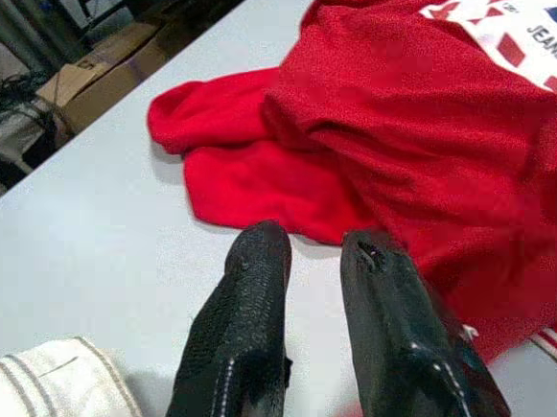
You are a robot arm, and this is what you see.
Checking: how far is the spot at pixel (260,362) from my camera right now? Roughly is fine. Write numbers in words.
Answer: two inches
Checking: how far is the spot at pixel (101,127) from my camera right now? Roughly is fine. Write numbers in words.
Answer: twenty-one inches
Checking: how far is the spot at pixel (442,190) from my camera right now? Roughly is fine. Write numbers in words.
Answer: eight inches
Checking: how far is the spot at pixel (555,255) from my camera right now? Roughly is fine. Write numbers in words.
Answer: seven inches
